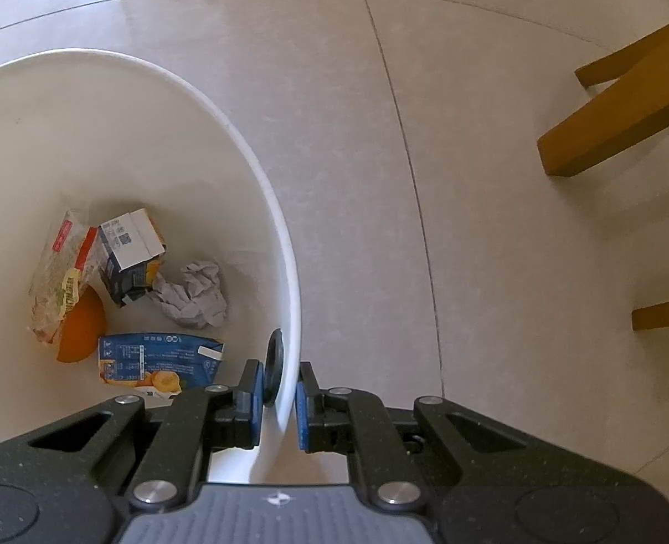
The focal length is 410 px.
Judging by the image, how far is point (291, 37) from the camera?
0.435 meters

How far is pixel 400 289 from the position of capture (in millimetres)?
418

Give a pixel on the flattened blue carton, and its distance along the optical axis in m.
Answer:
(159, 359), 0.246 m

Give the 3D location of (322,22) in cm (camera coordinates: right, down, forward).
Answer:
(-0.5, -30.1, 44.8)

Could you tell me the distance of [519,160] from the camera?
1.583 feet

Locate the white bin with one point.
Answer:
(287, 251)

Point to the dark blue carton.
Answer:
(129, 257)

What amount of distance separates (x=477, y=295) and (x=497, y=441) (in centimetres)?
38.5

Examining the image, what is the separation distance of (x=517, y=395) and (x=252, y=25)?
1.707 ft

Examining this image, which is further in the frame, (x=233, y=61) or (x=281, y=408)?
(x=233, y=61)

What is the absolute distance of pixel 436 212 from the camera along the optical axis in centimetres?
44.1

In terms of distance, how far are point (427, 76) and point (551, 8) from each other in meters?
0.391

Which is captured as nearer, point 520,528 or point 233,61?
point 520,528

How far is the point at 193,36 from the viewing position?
409 millimetres

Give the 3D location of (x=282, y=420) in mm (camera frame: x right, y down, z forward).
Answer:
(-13, 40, 110)

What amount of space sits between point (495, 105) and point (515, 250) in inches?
7.44

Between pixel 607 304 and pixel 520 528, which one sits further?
pixel 607 304

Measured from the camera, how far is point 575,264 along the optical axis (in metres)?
0.482

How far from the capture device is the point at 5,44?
346 mm

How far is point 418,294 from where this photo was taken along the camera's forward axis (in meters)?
0.421
